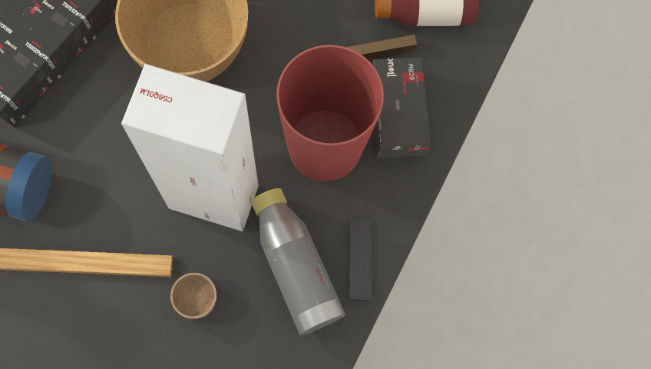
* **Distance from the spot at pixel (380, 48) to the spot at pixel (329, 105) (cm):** 7.8
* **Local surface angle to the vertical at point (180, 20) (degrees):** 90
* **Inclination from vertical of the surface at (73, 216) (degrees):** 90
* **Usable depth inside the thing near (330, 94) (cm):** 12.8
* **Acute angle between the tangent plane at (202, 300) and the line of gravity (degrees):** 90
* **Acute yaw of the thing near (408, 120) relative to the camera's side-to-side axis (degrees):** 86
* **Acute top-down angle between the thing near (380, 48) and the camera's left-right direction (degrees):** 12
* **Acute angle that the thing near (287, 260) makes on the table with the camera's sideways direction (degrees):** 66
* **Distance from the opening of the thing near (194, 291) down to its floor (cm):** 1.8
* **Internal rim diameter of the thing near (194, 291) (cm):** 3.7
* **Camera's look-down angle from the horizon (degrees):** 74
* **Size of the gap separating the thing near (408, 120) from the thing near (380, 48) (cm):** 1.4
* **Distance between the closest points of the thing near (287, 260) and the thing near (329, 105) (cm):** 2.7
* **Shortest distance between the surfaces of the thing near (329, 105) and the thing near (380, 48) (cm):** 5.0
